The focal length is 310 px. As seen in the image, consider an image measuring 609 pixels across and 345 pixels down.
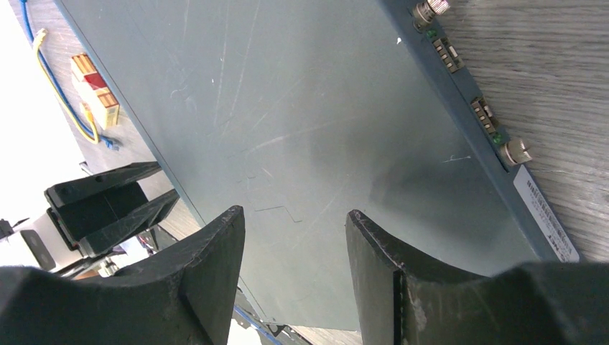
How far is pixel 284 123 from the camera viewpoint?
174 millimetres

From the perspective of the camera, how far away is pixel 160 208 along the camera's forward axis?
36.2 centimetres

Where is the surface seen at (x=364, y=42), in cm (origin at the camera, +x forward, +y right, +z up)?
(12.2, 2.5, 5.3)

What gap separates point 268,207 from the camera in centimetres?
22.4

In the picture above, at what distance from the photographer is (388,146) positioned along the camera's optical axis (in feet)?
0.45

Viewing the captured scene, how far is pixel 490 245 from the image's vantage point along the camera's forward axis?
0.417 ft

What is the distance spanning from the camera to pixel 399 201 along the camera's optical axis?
14.6 cm

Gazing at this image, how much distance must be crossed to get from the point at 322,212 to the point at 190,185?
167 millimetres

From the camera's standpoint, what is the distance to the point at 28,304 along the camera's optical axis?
36 mm

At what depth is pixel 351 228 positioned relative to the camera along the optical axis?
0.422 ft

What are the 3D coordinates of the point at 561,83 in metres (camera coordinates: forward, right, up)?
(0.120, 0.102, 0.036)

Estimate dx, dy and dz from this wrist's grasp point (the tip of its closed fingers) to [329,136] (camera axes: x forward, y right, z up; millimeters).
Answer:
(7, 17, 38)

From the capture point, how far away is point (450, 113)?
0.12 m

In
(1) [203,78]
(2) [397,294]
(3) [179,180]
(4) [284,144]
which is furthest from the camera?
(3) [179,180]

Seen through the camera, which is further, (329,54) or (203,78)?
(203,78)

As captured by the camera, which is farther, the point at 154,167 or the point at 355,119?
the point at 154,167

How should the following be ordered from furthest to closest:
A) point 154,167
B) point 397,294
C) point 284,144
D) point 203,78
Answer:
1. point 154,167
2. point 203,78
3. point 284,144
4. point 397,294

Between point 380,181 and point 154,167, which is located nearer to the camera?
point 380,181

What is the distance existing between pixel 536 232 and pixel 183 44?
0.22 meters

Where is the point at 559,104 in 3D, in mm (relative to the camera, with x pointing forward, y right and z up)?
(124, 104, 29)

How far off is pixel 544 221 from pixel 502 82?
62 millimetres

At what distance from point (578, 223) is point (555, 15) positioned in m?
0.09

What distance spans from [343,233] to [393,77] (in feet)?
0.31

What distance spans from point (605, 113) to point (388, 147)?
0.08 m

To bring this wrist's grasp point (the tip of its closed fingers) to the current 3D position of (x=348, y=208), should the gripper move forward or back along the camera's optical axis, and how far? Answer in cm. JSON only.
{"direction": "forward", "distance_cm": 2.2}

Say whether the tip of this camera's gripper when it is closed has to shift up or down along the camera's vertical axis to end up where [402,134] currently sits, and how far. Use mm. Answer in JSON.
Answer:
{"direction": "up", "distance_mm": 35}

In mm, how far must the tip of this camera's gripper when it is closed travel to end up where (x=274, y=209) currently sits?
73
